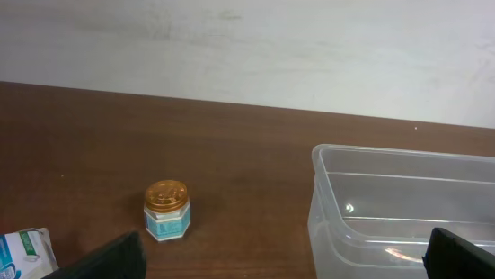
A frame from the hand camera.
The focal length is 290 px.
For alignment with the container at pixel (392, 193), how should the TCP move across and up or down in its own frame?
12.5 centimetres right, 13.9 centimetres down
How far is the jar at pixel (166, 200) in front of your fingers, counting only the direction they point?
15.3 centimetres
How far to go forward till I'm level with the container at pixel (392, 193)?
21.8 centimetres
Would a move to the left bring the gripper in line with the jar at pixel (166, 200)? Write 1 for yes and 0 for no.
1
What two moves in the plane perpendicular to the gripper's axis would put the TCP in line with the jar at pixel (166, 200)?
11.5 centimetres left, 9.9 centimetres down
